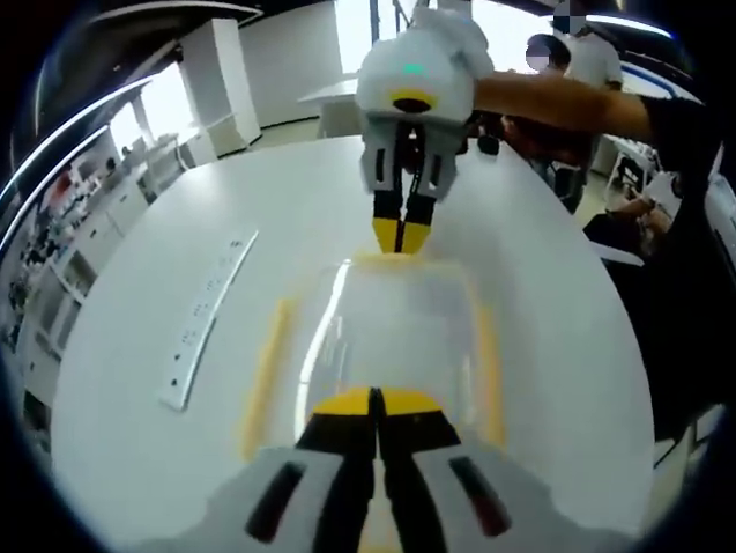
The nearer to the camera, of pixel column 270, row 175 and pixel column 549, row 258, is pixel column 549, row 258.
The Euclidean distance from pixel column 270, row 175 to pixel column 373, row 295 measures 427mm.
Pixel column 222, row 133 sits 2785mm from the camera.
A straight line from pixel column 445, row 299 to pixel column 455, row 82 would be 207mm long.
Compared with pixel column 455, row 82, pixel column 445, row 299 is farther from the lens by 158mm.
Pixel column 549, row 258 lies at a distance from pixel column 222, row 133 of about 4168mm.
